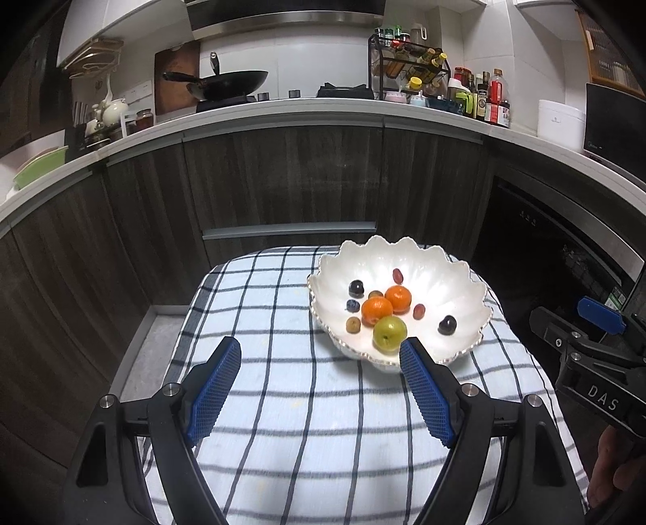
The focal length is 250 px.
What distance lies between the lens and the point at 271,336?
36.2cm

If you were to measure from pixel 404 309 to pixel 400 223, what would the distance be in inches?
19.35

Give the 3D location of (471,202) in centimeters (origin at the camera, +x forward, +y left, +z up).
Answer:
(73.6, -54.2, 25.8)

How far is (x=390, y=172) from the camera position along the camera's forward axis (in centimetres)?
68.3

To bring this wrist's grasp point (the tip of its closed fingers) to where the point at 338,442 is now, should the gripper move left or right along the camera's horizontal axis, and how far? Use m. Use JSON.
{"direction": "right", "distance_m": 0.022}

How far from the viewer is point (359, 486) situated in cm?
18.6

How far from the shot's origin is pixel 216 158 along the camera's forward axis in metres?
0.631

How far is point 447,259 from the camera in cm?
41.4

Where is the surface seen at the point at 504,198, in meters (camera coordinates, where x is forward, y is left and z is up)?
(0.596, -0.587, 0.243)

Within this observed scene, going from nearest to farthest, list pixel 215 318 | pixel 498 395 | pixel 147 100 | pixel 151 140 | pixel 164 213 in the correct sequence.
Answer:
1. pixel 498 395
2. pixel 215 318
3. pixel 151 140
4. pixel 164 213
5. pixel 147 100

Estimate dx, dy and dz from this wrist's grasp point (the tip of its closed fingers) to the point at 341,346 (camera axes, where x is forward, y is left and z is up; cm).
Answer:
(14.3, -2.5, -4.6)

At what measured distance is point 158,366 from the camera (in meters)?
0.798

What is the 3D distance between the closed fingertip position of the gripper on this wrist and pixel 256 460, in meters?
0.200

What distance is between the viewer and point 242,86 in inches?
26.83

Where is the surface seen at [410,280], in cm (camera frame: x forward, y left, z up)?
(44.5, -17.0, -1.1)

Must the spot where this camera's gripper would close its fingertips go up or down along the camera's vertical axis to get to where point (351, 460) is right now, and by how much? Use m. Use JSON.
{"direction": "down", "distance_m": 0.167}

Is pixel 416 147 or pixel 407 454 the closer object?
pixel 407 454

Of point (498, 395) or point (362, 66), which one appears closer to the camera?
point (498, 395)

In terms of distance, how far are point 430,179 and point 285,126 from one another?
1.546ft

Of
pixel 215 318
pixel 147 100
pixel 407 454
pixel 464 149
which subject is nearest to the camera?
pixel 407 454

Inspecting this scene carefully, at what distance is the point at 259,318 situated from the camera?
1.282 ft

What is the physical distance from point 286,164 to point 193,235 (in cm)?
40.4

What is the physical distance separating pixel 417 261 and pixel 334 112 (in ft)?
1.507

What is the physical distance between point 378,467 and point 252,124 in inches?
30.32

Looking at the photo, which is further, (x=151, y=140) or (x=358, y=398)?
(x=151, y=140)

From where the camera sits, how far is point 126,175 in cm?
60.8

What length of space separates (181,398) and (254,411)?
23.4 cm
